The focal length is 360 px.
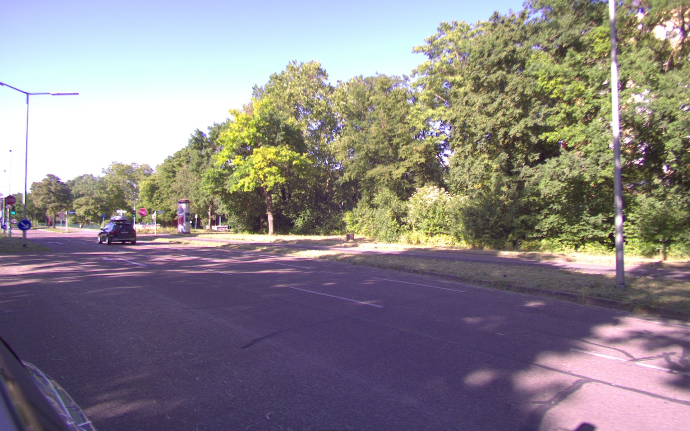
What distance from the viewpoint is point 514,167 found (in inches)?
747

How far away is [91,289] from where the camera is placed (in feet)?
26.4

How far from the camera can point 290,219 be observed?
40809mm

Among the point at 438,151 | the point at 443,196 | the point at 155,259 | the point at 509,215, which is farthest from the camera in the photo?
the point at 438,151

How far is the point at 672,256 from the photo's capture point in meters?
13.3

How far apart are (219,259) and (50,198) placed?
3185 inches

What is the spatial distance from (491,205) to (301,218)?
2436 cm

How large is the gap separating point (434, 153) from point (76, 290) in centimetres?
2706

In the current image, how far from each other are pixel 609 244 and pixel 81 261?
72.1ft

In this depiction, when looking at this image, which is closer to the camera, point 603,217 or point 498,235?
point 603,217

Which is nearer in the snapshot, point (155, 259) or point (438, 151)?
point (155, 259)

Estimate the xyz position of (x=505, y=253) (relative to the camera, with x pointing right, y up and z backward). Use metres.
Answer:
(7.35, -1.68, -15.89)

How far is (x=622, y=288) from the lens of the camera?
772 centimetres

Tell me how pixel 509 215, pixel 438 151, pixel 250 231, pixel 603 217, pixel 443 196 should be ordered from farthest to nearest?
pixel 250 231 > pixel 438 151 > pixel 443 196 > pixel 509 215 > pixel 603 217

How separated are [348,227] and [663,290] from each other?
24.8 meters

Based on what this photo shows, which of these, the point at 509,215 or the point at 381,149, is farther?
the point at 381,149

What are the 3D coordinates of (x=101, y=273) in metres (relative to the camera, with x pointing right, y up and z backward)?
(-7.23, -1.74, -10.89)

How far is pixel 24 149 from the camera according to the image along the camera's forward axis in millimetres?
19601

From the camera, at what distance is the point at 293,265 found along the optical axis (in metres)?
14.1

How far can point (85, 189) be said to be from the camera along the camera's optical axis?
3077 inches

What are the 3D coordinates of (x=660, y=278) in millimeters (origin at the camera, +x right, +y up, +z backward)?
(8505, -1665, -9512)

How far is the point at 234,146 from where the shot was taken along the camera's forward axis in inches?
1207

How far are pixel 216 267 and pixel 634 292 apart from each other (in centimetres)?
1212
